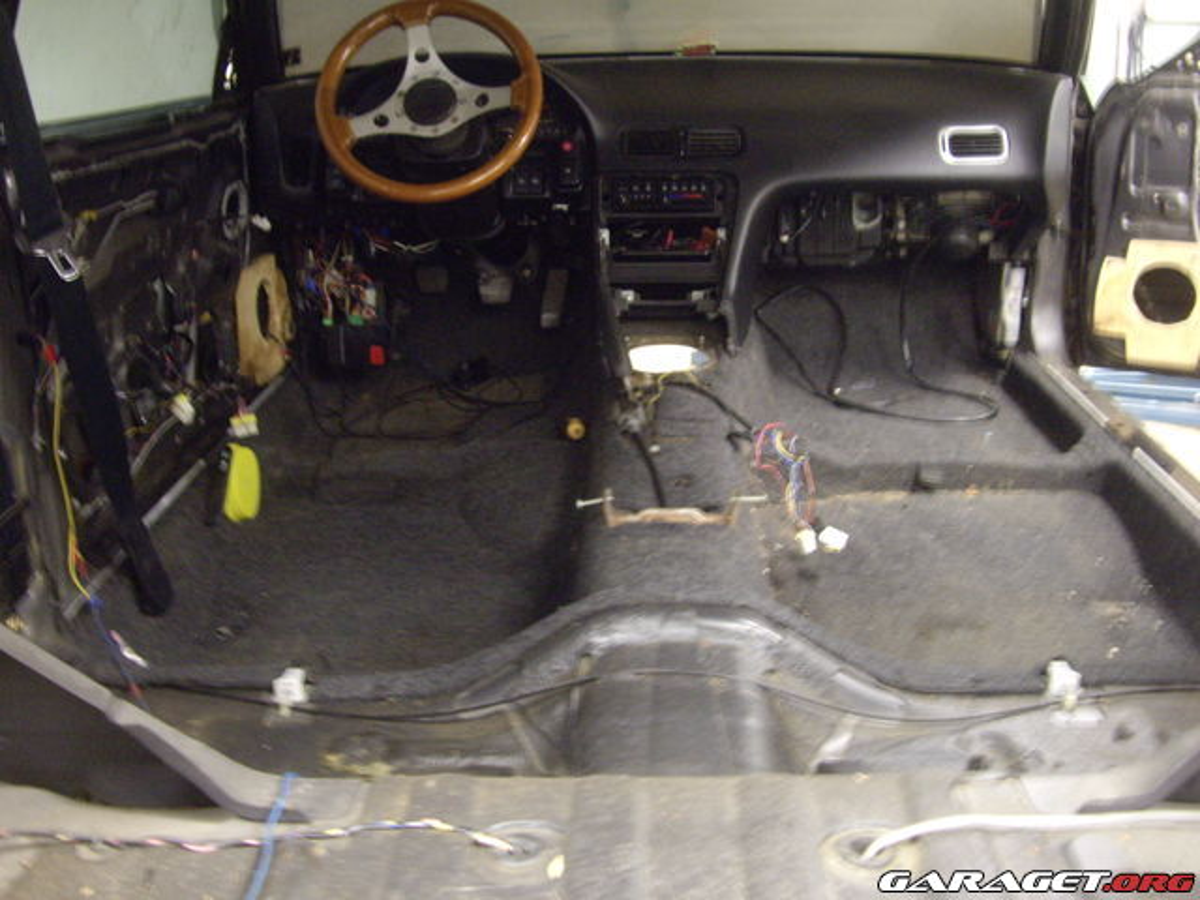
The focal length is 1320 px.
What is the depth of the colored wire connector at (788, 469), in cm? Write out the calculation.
Edges: (755, 432), (817, 524)
Real size ~ 16.2 cm
Size in the image = sqrt((817 - 755)**2 + (524 - 432)**2) = 111 px
Distance = focal length * real size / size in the image = 1320 * 16.2 / 111 = 192.6 cm
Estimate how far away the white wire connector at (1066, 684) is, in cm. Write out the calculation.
Edges: (1062, 658), (1062, 710)
Real size ~ 5.2 cm
Size in the image = 710 - 658 = 52 px
Distance = focal length * real size / size in the image = 1320 * 5.2 / 52 = 132.0 cm
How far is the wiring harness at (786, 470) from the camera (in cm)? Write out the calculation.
Edges: (756, 431), (817, 523)
Real size ~ 16.2 cm
Size in the image = sqrt((817 - 756)**2 + (523 - 431)**2) = 110 px
Distance = focal length * real size / size in the image = 1320 * 16.2 / 110 = 194.4 cm
